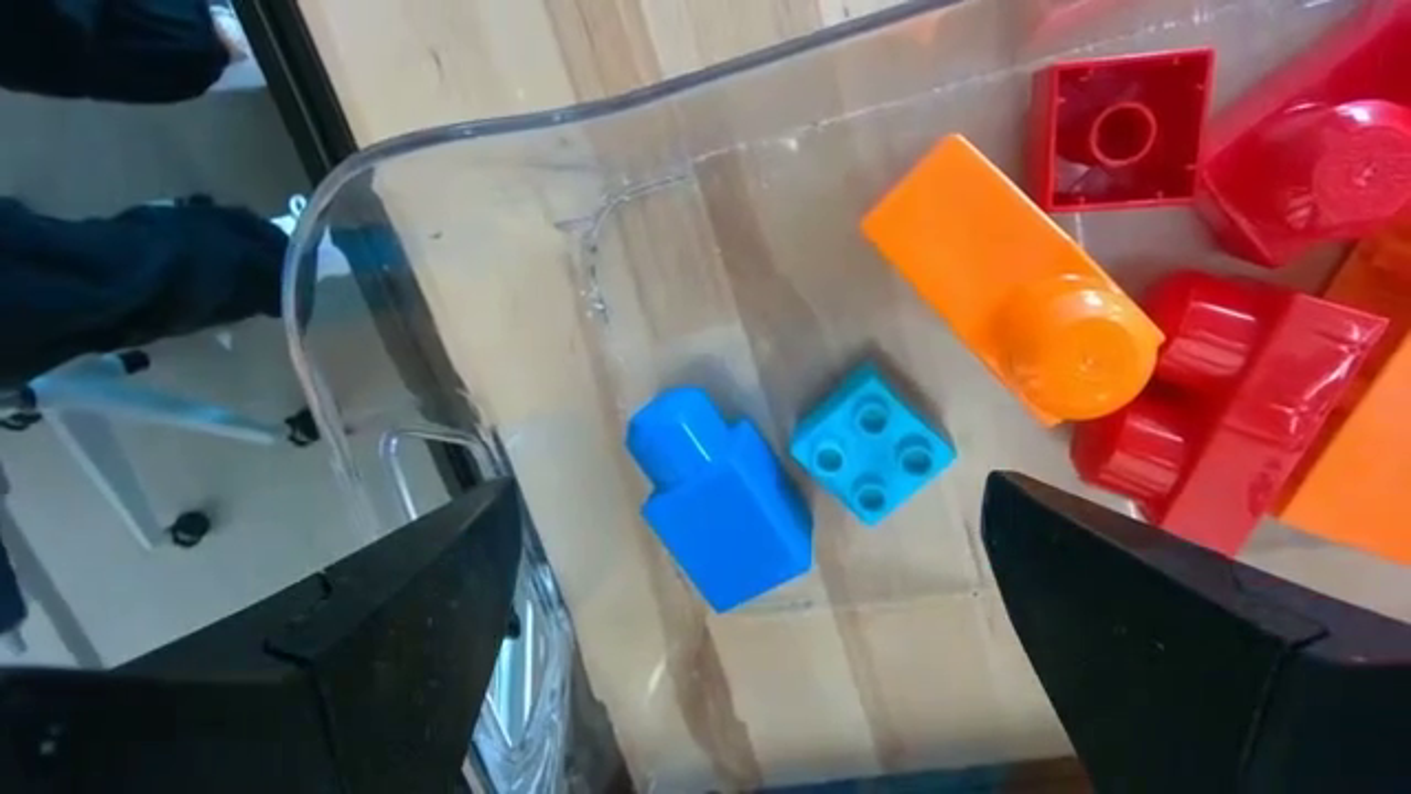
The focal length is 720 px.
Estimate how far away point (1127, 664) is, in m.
0.08
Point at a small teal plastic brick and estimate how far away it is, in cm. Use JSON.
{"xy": [865, 444], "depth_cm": 19.2}
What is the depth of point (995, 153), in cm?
18.6
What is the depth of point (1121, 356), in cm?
14.0
